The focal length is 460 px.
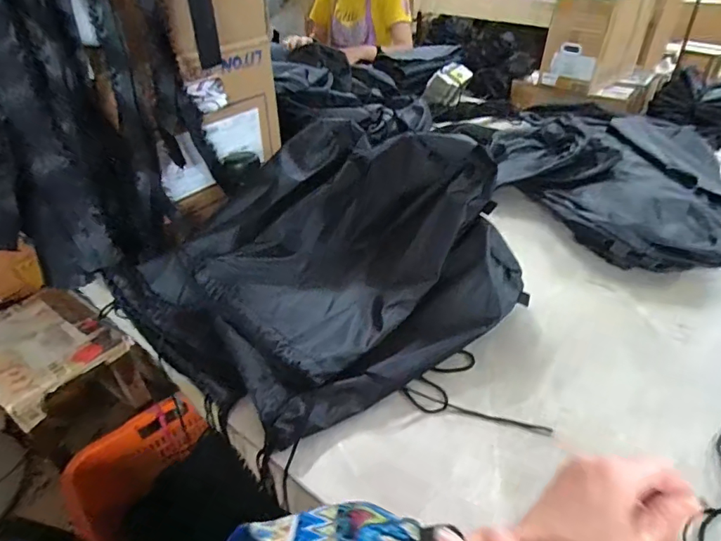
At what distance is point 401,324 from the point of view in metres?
0.581

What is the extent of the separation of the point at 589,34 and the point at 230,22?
1804 mm

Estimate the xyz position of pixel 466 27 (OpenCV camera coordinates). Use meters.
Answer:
(0.563, -1.287, 2.440)

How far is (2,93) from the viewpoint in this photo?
51.6 cm

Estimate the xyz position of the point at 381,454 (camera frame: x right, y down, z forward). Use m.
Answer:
(0.023, 0.197, 0.492)

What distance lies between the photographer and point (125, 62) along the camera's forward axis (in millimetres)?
566

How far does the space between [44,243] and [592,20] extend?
83.88 inches

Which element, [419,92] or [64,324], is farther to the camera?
[419,92]

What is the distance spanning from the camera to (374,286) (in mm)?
649

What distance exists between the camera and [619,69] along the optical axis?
218.1 cm

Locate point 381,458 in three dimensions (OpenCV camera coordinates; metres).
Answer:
(0.023, 0.199, 0.490)

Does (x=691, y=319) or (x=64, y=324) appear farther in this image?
(x=64, y=324)

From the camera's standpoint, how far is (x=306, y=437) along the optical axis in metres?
0.493

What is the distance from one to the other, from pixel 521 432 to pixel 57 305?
1.008 m

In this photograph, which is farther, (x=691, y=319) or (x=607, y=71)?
(x=607, y=71)

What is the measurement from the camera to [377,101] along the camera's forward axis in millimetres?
1102

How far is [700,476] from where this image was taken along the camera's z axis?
1.521 feet

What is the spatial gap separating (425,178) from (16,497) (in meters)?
1.233

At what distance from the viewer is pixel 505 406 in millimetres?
536

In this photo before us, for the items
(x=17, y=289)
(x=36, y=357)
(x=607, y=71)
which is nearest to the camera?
(x=36, y=357)

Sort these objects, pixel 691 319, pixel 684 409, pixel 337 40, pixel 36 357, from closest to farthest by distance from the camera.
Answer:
pixel 684 409, pixel 691 319, pixel 36 357, pixel 337 40

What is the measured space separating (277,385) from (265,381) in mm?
18

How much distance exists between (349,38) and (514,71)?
0.979 m
